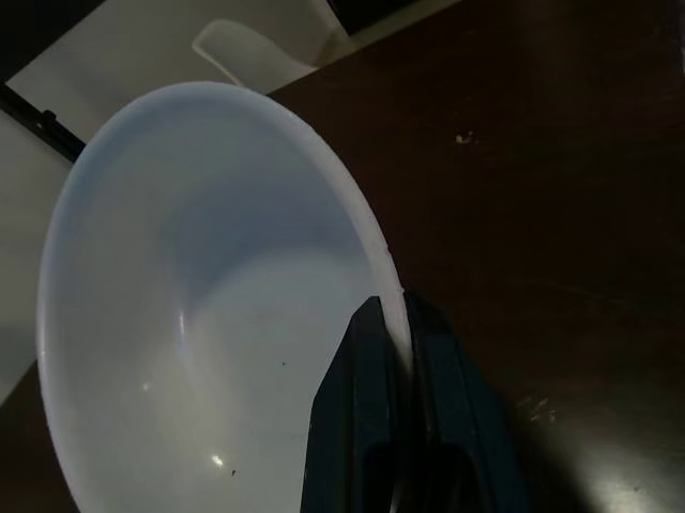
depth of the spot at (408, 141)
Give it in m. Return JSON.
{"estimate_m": 0.383}
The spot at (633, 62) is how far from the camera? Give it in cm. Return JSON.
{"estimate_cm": 28.5}
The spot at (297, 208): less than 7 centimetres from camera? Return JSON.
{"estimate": false}
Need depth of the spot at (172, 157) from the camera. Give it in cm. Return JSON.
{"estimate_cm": 13.7}
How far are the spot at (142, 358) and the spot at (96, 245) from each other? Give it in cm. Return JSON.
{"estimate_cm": 4.4}
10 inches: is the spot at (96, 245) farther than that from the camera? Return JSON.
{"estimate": false}
